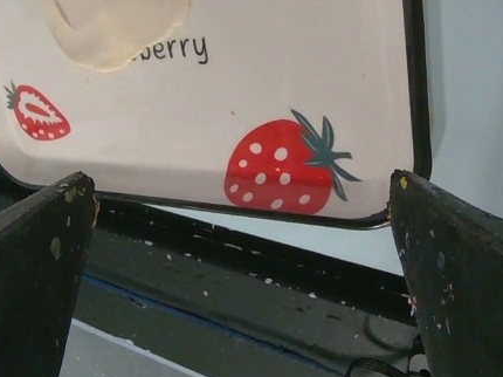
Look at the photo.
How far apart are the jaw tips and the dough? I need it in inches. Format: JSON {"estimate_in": 7.8}
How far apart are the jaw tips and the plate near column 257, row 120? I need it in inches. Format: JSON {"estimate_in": 5.8}
